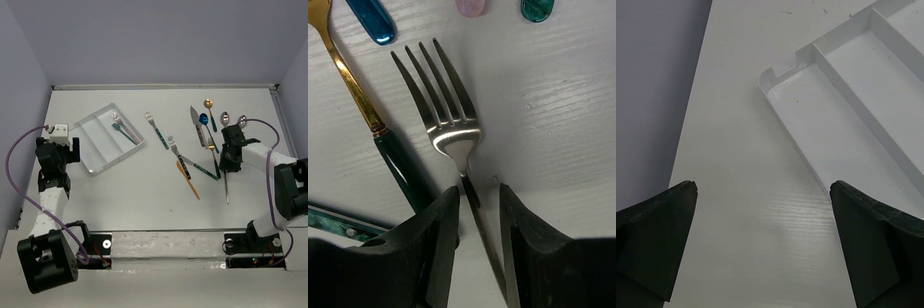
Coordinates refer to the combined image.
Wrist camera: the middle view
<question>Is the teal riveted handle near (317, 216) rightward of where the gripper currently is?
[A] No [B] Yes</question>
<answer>[A] No</answer>
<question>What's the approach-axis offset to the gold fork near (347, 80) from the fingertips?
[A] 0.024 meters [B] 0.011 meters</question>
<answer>[A] 0.024 meters</answer>
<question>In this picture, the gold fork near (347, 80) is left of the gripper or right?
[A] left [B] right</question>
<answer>[A] left</answer>
